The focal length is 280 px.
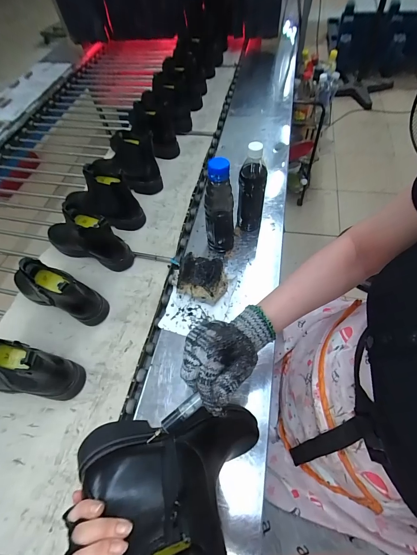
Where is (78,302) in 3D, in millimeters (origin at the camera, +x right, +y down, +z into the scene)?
(-255, 48, 543)

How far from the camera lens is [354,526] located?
358 mm

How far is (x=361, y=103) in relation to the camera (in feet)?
7.315

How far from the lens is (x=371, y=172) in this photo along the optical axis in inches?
66.40

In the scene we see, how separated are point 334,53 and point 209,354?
1647mm

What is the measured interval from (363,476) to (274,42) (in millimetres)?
1666

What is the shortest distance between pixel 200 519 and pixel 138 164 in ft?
2.558

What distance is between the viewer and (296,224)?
67.87 inches

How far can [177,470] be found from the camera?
0.309 m

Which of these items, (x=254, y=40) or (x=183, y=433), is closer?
(x=183, y=433)

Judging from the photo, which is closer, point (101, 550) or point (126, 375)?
point (101, 550)

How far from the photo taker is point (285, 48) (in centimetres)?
134.5

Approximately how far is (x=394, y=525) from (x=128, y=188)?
2.463 ft

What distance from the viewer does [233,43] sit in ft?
4.243

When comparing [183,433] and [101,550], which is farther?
[183,433]

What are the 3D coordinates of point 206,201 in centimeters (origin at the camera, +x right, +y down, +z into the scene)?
(-0.4, -15.2, 55.0)

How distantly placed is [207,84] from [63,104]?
631 mm

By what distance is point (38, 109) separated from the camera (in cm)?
117.5

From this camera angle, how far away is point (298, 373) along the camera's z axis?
0.454 metres

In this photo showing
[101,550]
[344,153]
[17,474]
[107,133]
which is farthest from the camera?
[344,153]

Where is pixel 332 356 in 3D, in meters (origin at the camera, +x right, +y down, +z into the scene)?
(0.174, 0.111, 0.391)

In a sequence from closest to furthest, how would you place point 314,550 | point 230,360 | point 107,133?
point 230,360 → point 314,550 → point 107,133

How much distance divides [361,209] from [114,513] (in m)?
1.903
